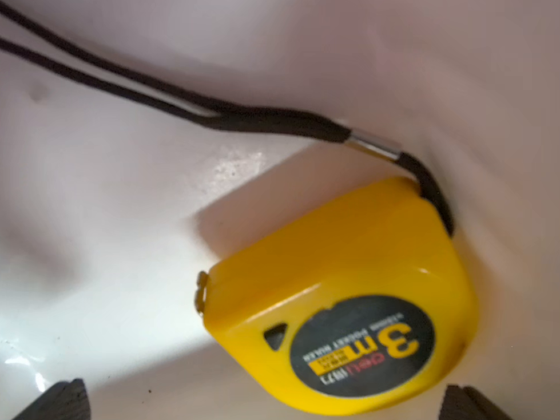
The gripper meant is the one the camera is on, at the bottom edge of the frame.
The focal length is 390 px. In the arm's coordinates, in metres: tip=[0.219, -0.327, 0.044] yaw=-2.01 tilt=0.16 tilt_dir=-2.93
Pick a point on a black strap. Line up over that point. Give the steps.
Black strap: at (222, 115)
Spot straight below the gripper: (265, 372)
Offset right in the picture ≈ -0.007 m
Offset up in the picture ≈ 0.061 m
Picture right, in the arm's axes = (cos(yaw), sin(yaw)) = (cos(-2.01), sin(-2.01)) = (-0.425, -0.905)
Picture up, in the arm's axes = (-sin(yaw), cos(yaw)) = (0.905, -0.425)
Move = offset right × picture right + offset up × picture up = -0.007 × (-0.425, -0.905) + 0.061 × (0.905, -0.425) = (0.058, -0.020) m
New position = tip + move = (0.219, -0.327) + (0.058, -0.020) = (0.277, -0.347) m
Length of the move = √(0.058² + (-0.020)²) = 0.061 m
Lined up before moving (within 0.02 m)? 0.061 ≥ 0.02, so no
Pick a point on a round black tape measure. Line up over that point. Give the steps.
Round black tape measure: at (362, 344)
Spot straight below the gripper: (265, 372)
Offset right in the picture ≈ 0.026 m
Offset up in the picture ≈ 0.009 m
Picture right, in the arm's axes = (cos(yaw), sin(yaw)) = (cos(-2.01), sin(-2.01)) = (-0.425, -0.905)
Picture up, in the arm's axes = (-sin(yaw), cos(yaw)) = (0.905, -0.425)
Move = offset right × picture right + offset up × picture up = 0.026 × (-0.425, -0.905) + 0.009 × (0.905, -0.425) = (-0.003, -0.027) m
New position = tip + move = (0.219, -0.327) + (-0.003, -0.027) = (0.216, -0.354) m
Length of the move = √((-0.003)² + (-0.027)²) = 0.027 m
Lined up before moving (within 0.02 m)? 0.027 ≥ 0.02, so no
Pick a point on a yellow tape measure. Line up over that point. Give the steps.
Yellow tape measure: at (340, 308)
Spot straight below the gripper: (265, 372)
Offset right in the picture ≈ 0.019 m
Offset up in the picture ≈ 0.021 m
Picture right, in the arm's axes = (cos(yaw), sin(yaw)) = (cos(-2.01), sin(-2.01)) = (-0.425, -0.905)
Picture up, in the arm's axes = (-sin(yaw), cos(yaw)) = (0.905, -0.425)
Move = offset right × picture right + offset up × picture up = 0.019 × (-0.425, -0.905) + 0.021 × (0.905, -0.425) = (0.011, -0.026) m
New position = tip + move = (0.219, -0.327) + (0.011, -0.026) = (0.230, -0.353) m
Length of the move = √(0.011² + (-0.026)²) = 0.028 m
Lined up before moving (within 0.02 m)? 0.028 ≥ 0.02, so no
